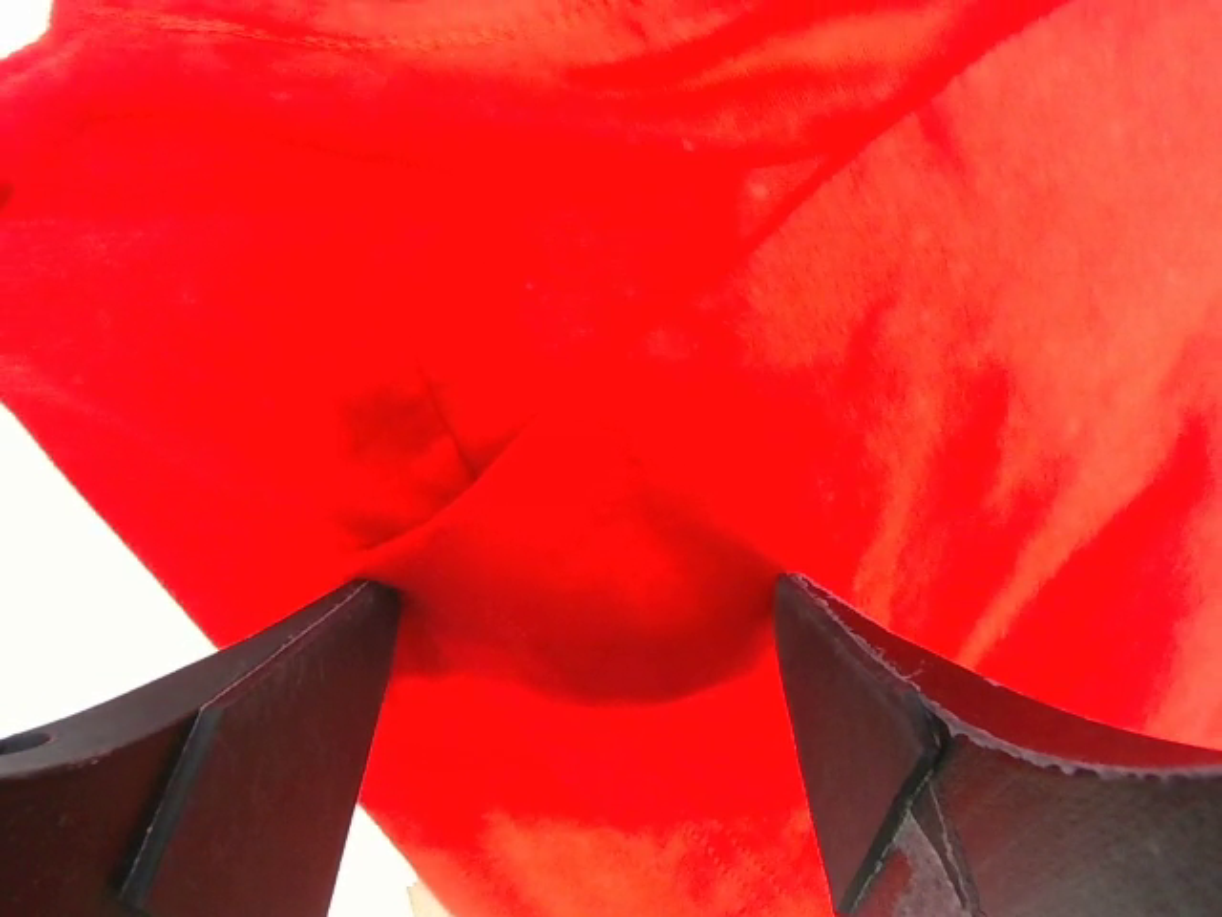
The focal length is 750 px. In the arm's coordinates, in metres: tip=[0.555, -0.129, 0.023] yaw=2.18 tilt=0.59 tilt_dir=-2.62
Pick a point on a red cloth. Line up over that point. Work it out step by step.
Red cloth: pixel (569, 319)
Where the gripper would land: (582, 587)
Error right in the picture ≈ -0.002 m
Error up in the picture ≈ 0.053 m
Picture right, in the arm's axes = (cos(yaw), sin(yaw)) = (cos(2.18), sin(2.18)) = (-0.572, 0.820)
Picture up, in the arm's axes = (-sin(yaw), cos(yaw)) = (-0.820, -0.572)
Move = error right × picture right + error up × picture up = -0.002 × (-0.572, 0.820) + 0.053 × (-0.820, -0.572) = (-0.042, -0.032) m
Target = tip + move = (0.555, -0.129) + (-0.042, -0.032) = (0.513, -0.161) m
Length of the move = √((-0.042)² + (-0.032)²) = 0.053 m
Lined up to begin with (within 0.02 m)? 0.053 ≥ 0.02, so no
